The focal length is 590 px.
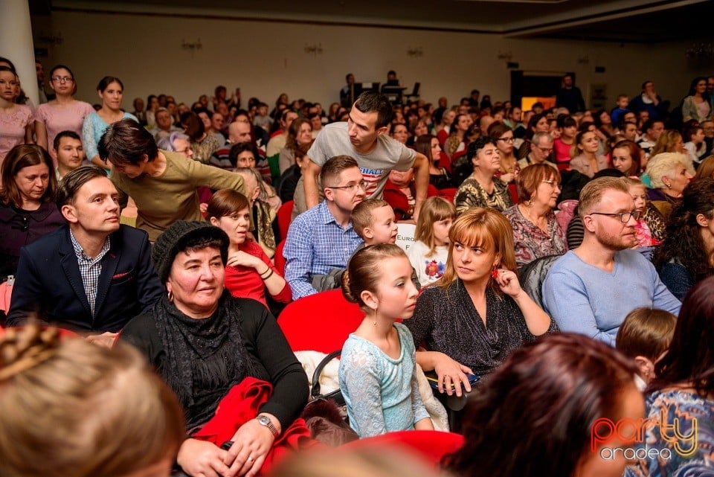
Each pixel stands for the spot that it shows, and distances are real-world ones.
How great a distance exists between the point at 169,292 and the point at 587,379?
135 centimetres

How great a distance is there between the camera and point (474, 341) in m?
2.28

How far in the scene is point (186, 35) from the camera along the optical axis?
1212 centimetres

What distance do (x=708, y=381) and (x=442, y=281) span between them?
1.17 m

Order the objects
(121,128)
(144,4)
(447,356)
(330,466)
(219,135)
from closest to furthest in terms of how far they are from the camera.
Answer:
(330,466) → (447,356) → (121,128) → (219,135) → (144,4)

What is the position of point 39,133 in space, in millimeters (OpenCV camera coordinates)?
(-2510, -828, 4629)

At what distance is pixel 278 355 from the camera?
1.91 metres

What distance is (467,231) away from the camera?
235 cm

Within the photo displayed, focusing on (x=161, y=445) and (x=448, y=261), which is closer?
(x=161, y=445)

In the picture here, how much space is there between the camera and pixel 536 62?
50.6 feet

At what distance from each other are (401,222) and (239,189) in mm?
1165

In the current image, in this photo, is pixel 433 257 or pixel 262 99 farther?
pixel 262 99

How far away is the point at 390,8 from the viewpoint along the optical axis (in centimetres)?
1204

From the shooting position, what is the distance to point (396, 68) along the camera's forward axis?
13.9m

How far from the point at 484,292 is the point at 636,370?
1.33m

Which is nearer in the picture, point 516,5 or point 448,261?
point 448,261

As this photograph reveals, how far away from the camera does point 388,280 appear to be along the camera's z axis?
200 cm

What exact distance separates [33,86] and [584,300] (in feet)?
16.1

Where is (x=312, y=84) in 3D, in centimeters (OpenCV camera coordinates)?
(-103, -351, 1336)

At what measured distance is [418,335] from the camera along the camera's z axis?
2.30 m

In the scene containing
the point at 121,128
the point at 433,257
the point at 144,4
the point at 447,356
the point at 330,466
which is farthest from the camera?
the point at 144,4

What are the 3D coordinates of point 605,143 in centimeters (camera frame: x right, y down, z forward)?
(317, -121, 748)

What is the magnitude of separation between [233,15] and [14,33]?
7637 millimetres
